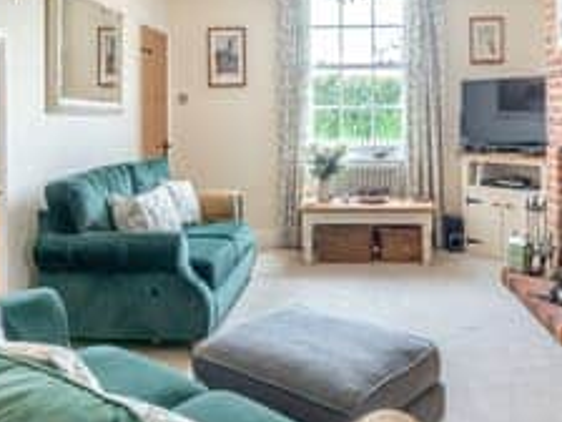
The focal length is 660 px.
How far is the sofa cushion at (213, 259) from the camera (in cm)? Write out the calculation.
Endpoints: (213, 237), (213, 290)
Real size ≈ 29.7 cm
Apparent size = 290 - 237 = 53 px
Depth = focal length * real size / apparent size = 660 * 29.7 / 53 = 369.8 cm
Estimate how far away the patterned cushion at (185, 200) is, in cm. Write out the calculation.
Endpoints: (176, 179), (197, 224)
Real size ≈ 34.5 cm
Apparent size = sqrt((197 - 176)^2 + (224 - 179)^2) = 50 px
Depth = focal length * real size / apparent size = 660 * 34.5 / 50 = 455.4 cm
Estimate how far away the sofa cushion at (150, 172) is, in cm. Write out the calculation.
Endpoints: (130, 174), (170, 174)
Real size ≈ 27.6 cm
Apparent size = 170 - 130 = 40 px
Depth = focal length * real size / apparent size = 660 * 27.6 / 40 = 455.4 cm
